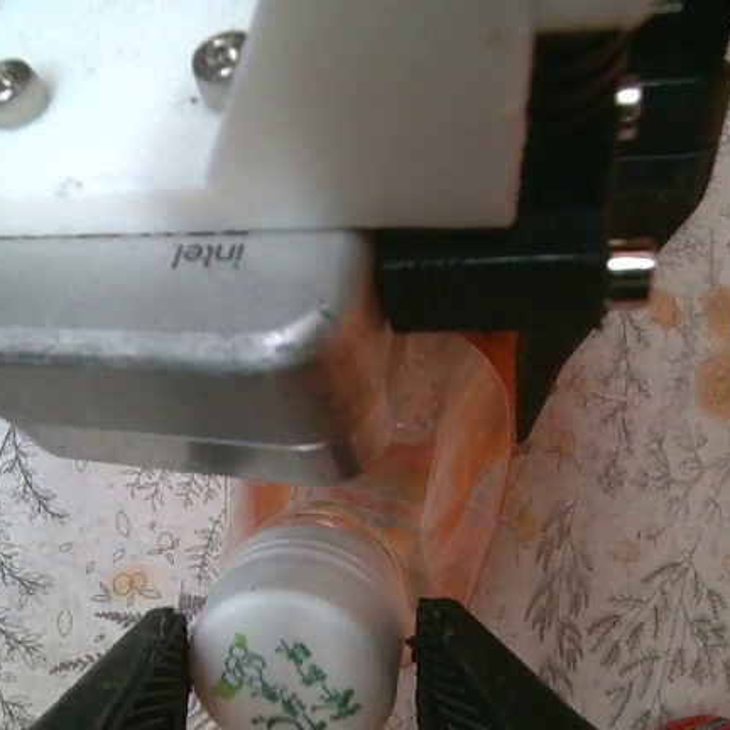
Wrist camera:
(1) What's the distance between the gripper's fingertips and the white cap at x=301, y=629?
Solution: 1.1 centimeters
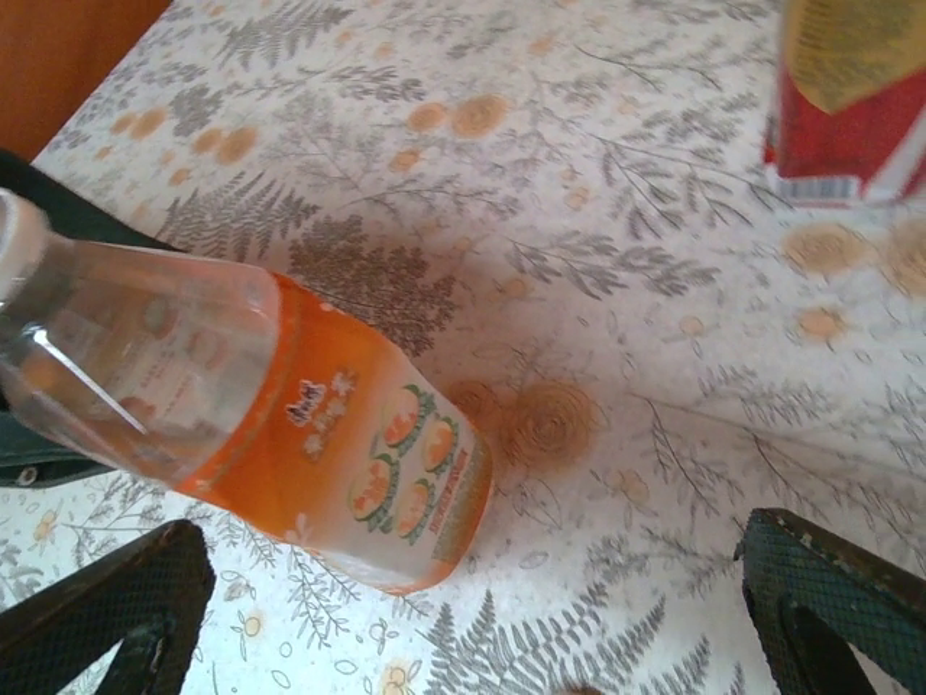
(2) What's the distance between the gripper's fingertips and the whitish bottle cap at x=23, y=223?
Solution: 9.7 centimeters
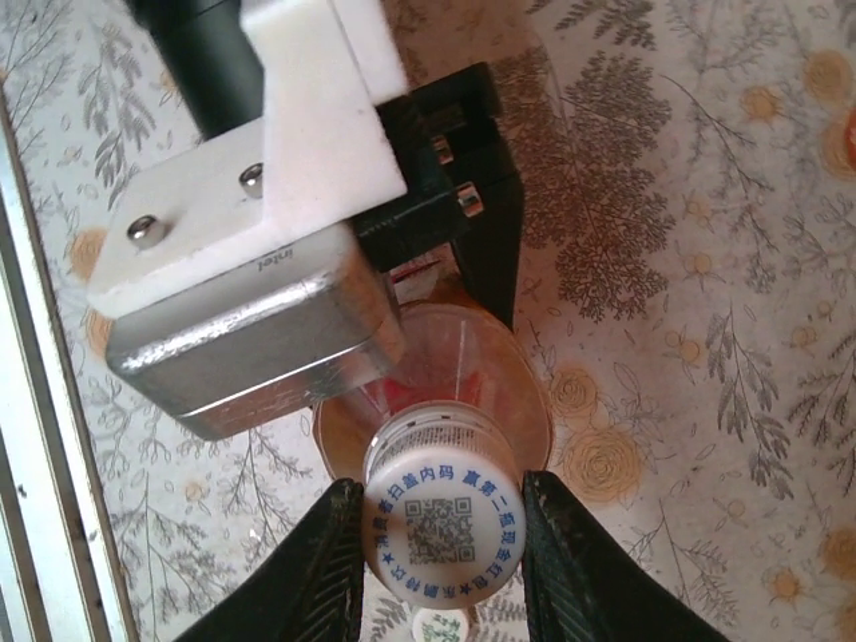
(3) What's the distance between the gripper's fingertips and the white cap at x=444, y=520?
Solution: 0.8 centimeters
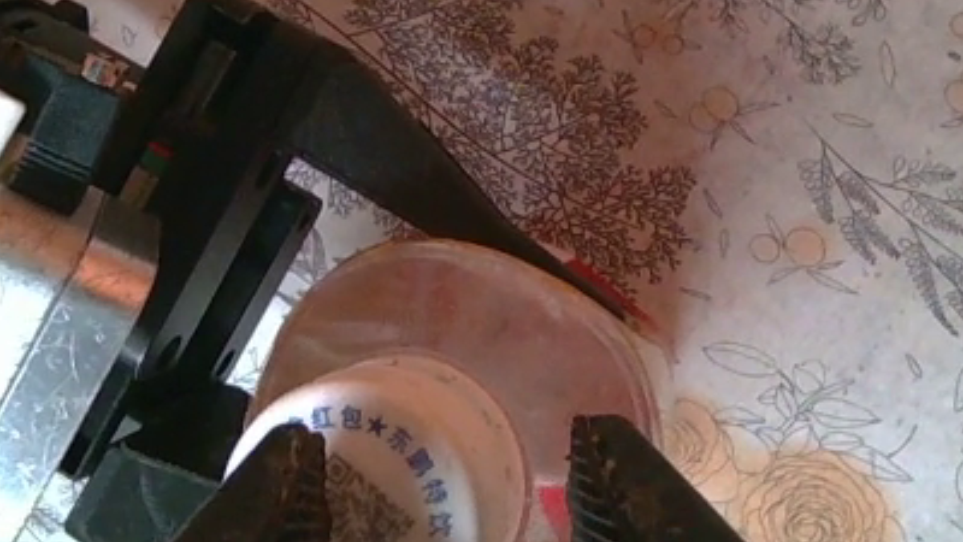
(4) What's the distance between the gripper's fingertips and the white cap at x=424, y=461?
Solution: 0.3 centimeters
